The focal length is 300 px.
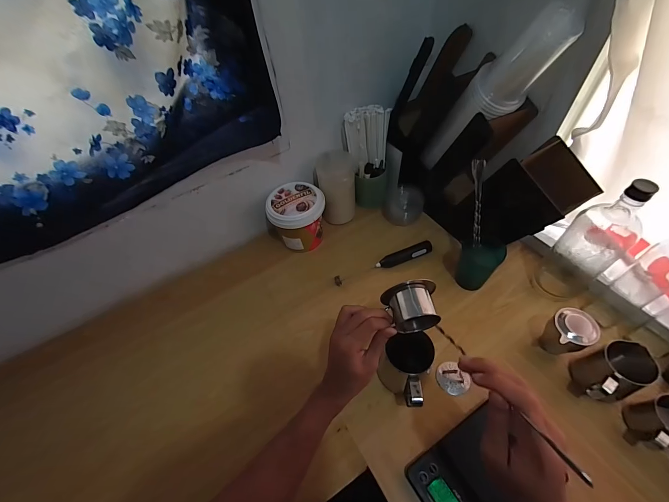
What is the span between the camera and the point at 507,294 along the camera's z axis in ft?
2.05

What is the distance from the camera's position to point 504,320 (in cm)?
59.3

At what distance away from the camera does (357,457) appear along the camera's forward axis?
48.0 cm

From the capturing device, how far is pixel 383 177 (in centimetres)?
77.2

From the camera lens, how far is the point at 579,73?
462mm

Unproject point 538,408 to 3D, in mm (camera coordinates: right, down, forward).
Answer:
(167, 130, 246)

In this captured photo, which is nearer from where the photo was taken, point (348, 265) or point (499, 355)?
point (499, 355)

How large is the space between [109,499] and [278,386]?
30.7 centimetres

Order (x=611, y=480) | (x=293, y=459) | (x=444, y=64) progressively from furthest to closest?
(x=444, y=64), (x=611, y=480), (x=293, y=459)

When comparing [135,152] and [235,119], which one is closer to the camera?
[135,152]

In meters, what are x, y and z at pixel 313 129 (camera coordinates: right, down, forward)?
(-0.045, -0.265, 0.655)

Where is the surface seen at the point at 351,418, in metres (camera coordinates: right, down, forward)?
(0.029, 0.287, 0.513)

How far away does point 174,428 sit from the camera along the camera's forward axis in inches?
21.62

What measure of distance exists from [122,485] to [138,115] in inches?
23.35

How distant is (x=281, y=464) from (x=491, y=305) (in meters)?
0.48

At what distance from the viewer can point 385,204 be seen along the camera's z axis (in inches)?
31.19

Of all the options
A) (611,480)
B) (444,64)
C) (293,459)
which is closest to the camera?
(293,459)

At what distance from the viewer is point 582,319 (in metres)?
0.50

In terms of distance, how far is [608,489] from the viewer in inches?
16.70

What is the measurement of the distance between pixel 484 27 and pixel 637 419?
71.2 cm

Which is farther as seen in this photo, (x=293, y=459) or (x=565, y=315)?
(x=565, y=315)

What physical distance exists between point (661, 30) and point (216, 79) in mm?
608

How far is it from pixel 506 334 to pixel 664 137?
37.4 centimetres
